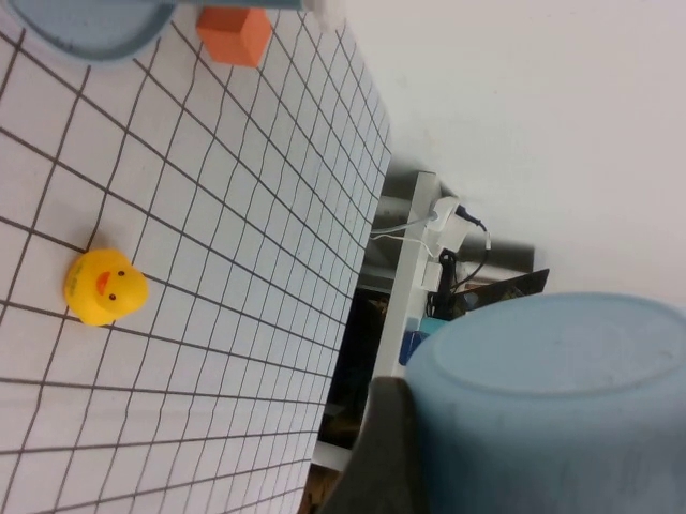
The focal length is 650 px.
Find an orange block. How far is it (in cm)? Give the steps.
Pixel: (234, 35)
Edge pixels: (199, 36), (269, 38)
Apparent size = √((269 − 199)² + (38 − 36)²) = 70 px
Physical size ≈ 5.6 cm
Depth = focal length × physical size / apparent size = 650 × 5.6 / 70 = 52.0 cm
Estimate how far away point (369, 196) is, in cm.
93.4
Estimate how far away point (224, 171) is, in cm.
54.8
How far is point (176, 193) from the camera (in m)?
0.490
